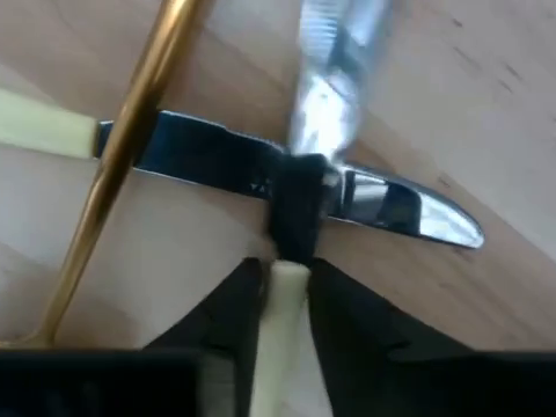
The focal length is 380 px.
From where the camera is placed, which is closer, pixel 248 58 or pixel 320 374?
pixel 248 58

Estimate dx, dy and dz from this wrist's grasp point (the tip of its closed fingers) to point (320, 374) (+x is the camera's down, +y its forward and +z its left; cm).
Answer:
(3.2, 0.6, -1.0)

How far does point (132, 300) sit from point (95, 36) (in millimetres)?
68

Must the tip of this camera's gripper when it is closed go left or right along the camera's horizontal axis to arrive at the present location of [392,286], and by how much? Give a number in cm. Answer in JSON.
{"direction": "right", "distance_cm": 2.9}

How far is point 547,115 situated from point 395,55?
4.0 cm

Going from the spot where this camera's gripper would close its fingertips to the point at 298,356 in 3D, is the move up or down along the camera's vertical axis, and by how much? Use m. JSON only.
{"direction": "down", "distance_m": 0.025}

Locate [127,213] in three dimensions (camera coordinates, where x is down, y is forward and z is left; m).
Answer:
(0.001, 0.091, 0.038)

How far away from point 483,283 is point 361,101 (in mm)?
63

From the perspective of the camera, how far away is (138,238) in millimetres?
96

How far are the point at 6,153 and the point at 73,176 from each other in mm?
16

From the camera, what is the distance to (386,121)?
3.57 inches

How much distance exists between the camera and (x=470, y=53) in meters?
0.09

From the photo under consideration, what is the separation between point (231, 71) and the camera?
0.267 feet

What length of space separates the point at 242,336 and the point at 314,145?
0.04 meters

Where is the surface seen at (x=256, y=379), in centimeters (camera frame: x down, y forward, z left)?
(4.7, 10.2, 0.6)

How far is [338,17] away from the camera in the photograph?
0.08 m

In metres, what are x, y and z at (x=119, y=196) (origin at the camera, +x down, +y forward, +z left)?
(-0.003, 0.090, 0.039)

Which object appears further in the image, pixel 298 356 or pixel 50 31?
pixel 298 356

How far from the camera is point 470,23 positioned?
85 mm

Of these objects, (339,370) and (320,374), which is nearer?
(339,370)

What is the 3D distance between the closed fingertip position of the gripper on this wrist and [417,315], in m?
0.04

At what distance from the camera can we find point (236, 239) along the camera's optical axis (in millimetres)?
98

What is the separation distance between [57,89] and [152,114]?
24 millimetres

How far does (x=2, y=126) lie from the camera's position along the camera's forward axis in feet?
0.25

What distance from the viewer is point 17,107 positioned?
3.01 inches
